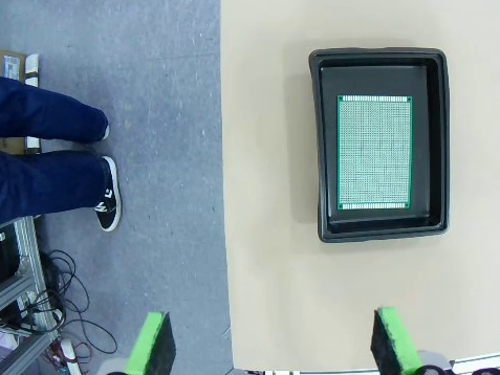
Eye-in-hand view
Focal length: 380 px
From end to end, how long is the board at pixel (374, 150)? About 12.0 cm
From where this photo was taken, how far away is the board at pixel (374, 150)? About 38.3 cm
